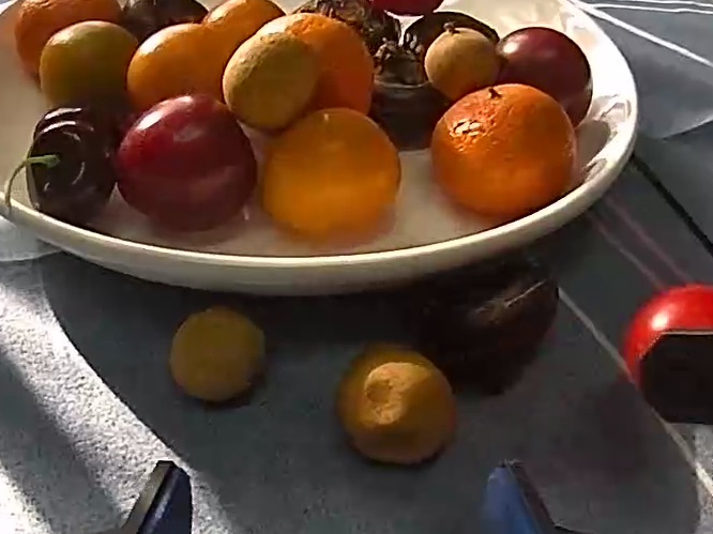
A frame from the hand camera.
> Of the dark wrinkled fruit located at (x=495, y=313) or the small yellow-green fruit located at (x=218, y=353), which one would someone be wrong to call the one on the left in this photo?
The dark wrinkled fruit.
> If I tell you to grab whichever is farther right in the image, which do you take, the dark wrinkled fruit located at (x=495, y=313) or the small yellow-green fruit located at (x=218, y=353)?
The dark wrinkled fruit.
